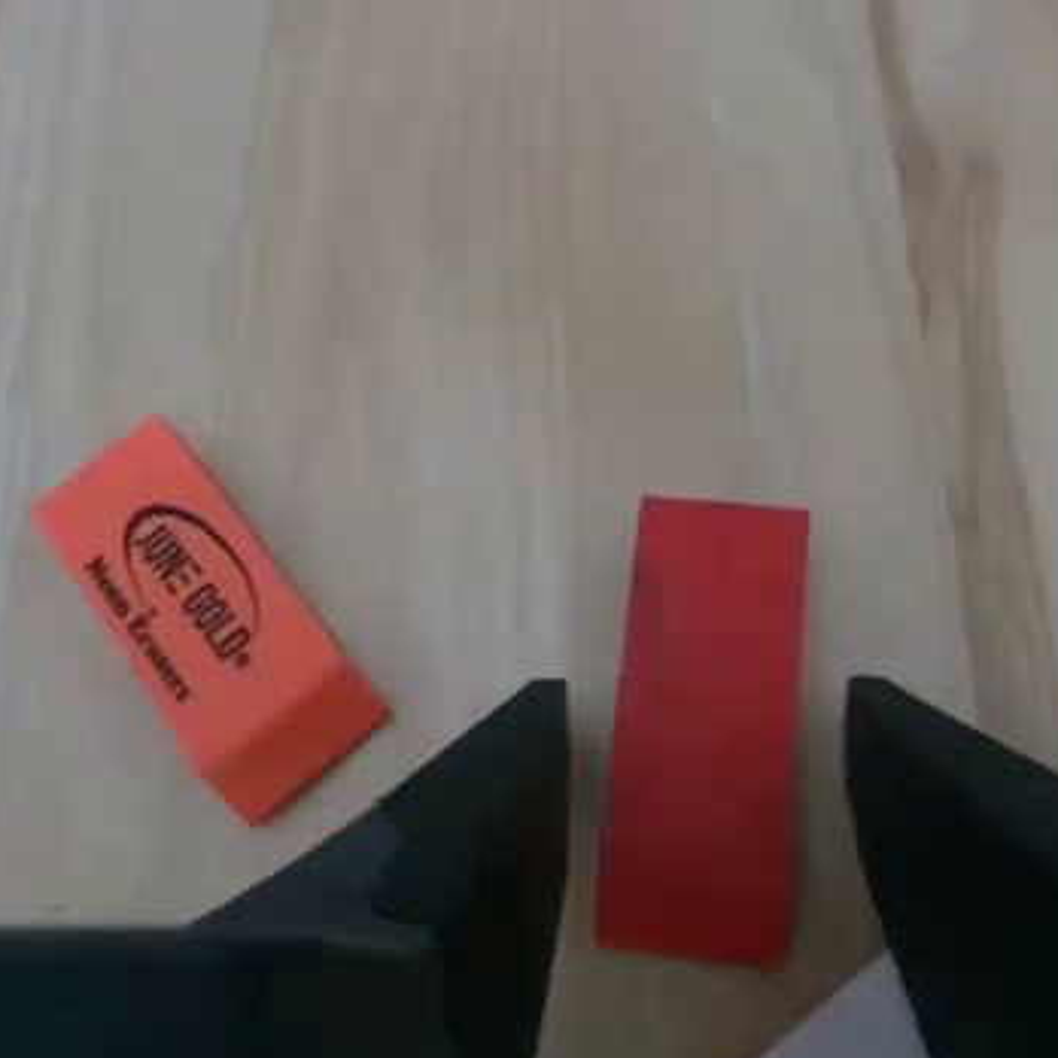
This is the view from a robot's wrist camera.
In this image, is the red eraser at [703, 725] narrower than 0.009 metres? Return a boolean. false
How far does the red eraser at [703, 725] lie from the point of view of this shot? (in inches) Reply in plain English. Looking through the camera, the red eraser at [703, 725] is about 4.3 inches away.
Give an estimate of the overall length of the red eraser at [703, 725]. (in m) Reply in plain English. From one end to the other, the red eraser at [703, 725] is roughly 0.050 metres.
